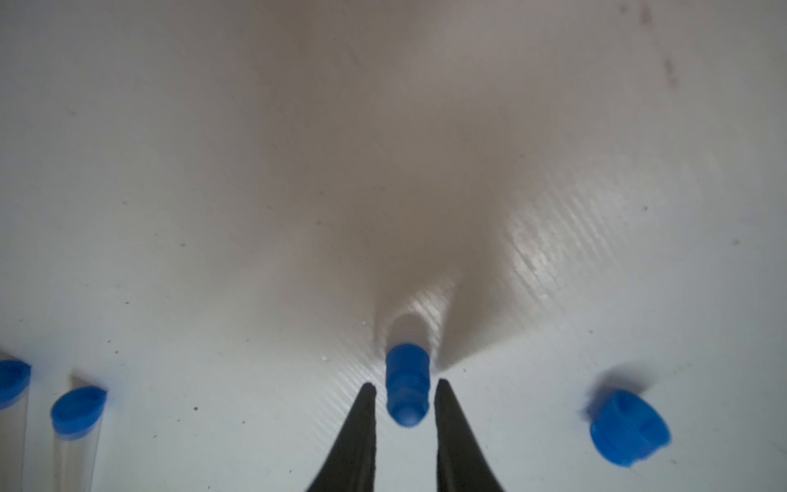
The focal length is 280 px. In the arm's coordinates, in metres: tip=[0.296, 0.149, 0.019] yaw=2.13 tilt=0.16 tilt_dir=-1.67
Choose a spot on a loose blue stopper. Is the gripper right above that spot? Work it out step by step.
Loose blue stopper: pixel (407, 374)
Where the gripper would land: (402, 398)
Gap right in the image ~ 0.002 m
Gap up in the image ~ 0.011 m
Image right, in the arm's axes = (cos(yaw), sin(yaw)) = (cos(2.13), sin(2.13)) = (-0.531, 0.848)
Image up, in the arm's axes = (-sin(yaw), cos(yaw)) = (-0.848, -0.531)
Move = gap right * image right + gap up * image up = 0.002 * (-0.531, 0.848) + 0.011 * (-0.848, -0.531) = (-0.010, -0.004) m
Goal = tip + move = (0.296, 0.149) + (-0.010, -0.004) = (0.286, 0.145) m
Distance to move = sqrt((-0.010)**2 + (-0.004)**2) = 0.011 m
Lined up (within 0.02 m)? 0.011 < 0.02, so yes
